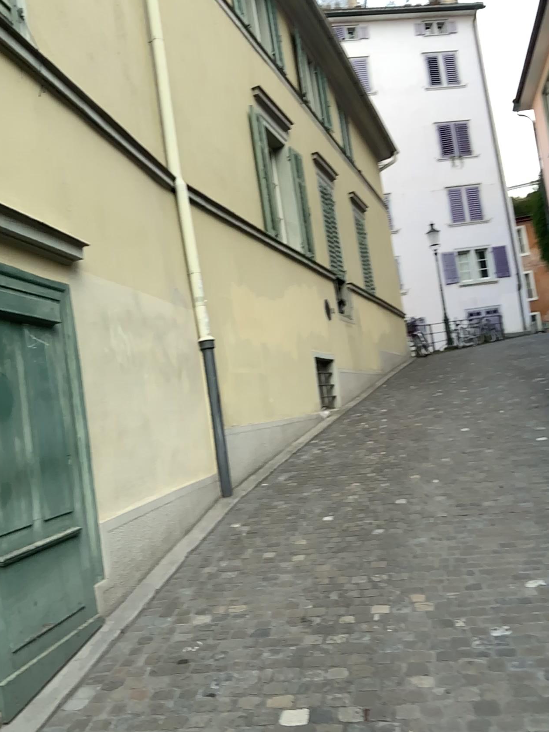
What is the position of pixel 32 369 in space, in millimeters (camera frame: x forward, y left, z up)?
(3413, 1176, -19)

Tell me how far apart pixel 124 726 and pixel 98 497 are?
1.44 meters

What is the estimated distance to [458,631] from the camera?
310 cm

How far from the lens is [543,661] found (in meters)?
2.77

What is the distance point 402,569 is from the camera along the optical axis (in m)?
3.93

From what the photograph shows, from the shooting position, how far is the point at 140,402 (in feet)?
15.6

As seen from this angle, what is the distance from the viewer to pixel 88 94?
4.82 meters

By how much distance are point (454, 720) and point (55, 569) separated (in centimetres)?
192

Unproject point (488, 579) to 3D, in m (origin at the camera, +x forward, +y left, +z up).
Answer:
(3.64, -1.11, -1.11)

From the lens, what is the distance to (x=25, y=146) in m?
3.70

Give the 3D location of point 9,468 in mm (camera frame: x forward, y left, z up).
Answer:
(3104, 1172, -452)

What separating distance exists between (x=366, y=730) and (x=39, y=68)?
12.2 feet

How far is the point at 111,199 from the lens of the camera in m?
4.78

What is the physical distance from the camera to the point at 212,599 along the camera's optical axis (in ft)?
12.7

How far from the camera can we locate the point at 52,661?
3161 mm

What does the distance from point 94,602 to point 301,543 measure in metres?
1.47

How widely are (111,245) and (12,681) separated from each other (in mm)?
2753

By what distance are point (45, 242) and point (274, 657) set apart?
2.36 m
